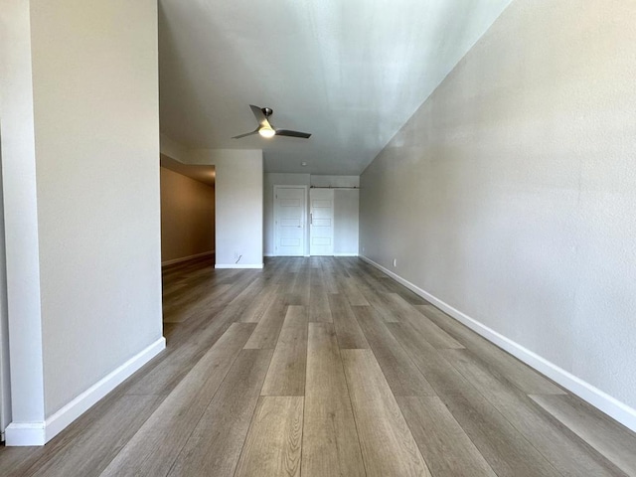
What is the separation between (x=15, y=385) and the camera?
2.96ft

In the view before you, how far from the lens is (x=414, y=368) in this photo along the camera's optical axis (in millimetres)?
1438

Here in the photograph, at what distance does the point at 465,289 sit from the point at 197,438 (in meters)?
2.01

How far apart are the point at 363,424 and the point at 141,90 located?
6.51 ft

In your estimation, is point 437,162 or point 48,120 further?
point 437,162

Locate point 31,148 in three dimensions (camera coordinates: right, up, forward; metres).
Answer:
(-0.99, 0.31, 0.89)

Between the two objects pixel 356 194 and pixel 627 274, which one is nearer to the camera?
pixel 627 274

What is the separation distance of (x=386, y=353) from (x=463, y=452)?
72 centimetres

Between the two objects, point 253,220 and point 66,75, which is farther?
point 253,220

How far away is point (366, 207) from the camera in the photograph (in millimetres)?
6301

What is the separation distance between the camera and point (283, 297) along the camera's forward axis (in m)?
2.93

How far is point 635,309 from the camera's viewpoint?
3.32 ft

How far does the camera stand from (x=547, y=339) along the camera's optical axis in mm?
1367

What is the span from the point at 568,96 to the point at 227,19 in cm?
222

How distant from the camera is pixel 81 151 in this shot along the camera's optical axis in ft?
3.54

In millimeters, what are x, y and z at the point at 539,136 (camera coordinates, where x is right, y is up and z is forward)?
(1220, 562, 1432)

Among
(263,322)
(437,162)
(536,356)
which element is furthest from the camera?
(437,162)

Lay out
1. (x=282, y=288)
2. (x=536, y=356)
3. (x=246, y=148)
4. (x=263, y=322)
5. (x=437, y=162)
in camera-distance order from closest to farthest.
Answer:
(x=536, y=356), (x=263, y=322), (x=437, y=162), (x=282, y=288), (x=246, y=148)

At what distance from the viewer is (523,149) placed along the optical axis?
1530 millimetres

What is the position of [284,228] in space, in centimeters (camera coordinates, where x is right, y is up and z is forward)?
(-90, 28, 705)

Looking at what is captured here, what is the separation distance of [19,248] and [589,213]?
229 centimetres

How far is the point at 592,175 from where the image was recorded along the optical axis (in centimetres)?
117

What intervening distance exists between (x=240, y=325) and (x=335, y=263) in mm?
3877
